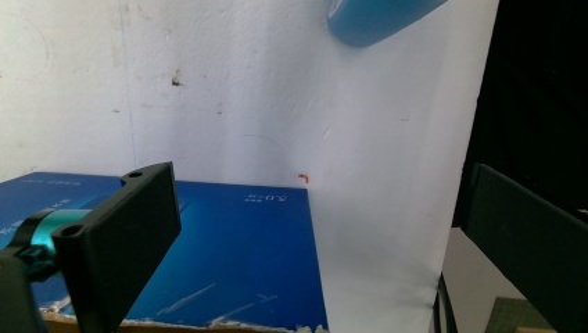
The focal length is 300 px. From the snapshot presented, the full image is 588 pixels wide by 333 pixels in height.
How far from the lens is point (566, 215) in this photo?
0.07 meters

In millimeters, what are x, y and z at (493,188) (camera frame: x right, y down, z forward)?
(58, 6, 87)

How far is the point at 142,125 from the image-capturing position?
257 mm

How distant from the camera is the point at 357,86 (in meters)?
0.25

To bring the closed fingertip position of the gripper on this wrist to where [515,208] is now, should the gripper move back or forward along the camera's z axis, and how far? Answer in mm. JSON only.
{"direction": "back", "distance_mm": 35}

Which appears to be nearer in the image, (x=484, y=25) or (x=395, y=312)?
(x=484, y=25)

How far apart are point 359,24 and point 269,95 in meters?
0.10

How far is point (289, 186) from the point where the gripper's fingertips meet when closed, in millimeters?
162

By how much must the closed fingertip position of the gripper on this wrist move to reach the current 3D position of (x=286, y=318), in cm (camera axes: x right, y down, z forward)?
(-1.3, 5.5, 1.0)

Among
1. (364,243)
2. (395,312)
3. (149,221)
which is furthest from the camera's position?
(395,312)

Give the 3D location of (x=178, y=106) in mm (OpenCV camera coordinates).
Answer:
(-98, -51, 254)

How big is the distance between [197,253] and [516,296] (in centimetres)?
129.0

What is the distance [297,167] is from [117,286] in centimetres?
21.2

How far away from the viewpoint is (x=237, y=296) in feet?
0.44

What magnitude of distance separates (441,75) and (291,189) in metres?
0.16

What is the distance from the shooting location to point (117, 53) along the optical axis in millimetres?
241

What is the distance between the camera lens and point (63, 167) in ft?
0.87

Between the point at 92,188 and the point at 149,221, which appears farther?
the point at 92,188

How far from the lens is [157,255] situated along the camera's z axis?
8.1cm

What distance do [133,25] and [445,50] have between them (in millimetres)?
253

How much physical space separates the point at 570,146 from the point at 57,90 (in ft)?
1.64

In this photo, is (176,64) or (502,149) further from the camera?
(502,149)

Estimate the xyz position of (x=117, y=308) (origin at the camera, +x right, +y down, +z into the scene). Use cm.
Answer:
(-3.8, 3.0, 6.4)

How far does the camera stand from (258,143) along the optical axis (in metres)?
0.26

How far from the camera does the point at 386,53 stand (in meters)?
0.25

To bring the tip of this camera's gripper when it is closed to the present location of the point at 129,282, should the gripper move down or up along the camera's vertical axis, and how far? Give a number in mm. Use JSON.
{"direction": "down", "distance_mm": 19}

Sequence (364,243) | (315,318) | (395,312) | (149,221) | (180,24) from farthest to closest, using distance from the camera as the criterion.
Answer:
(395,312) > (364,243) > (180,24) > (315,318) > (149,221)
